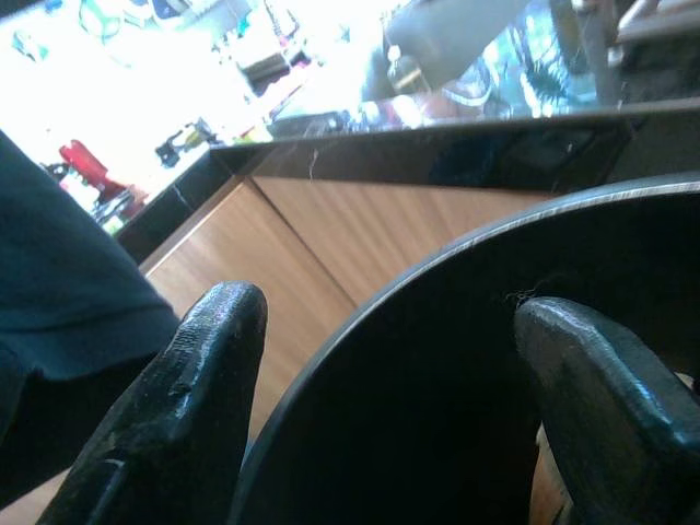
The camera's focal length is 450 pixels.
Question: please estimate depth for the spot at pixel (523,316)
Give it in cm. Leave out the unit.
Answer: 9.8

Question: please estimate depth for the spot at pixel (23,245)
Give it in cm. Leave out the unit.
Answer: 20.7

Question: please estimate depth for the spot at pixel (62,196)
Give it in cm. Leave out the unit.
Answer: 22.9

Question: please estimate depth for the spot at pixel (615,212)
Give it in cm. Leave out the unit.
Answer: 19.5

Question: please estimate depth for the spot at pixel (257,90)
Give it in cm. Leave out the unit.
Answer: 123.1

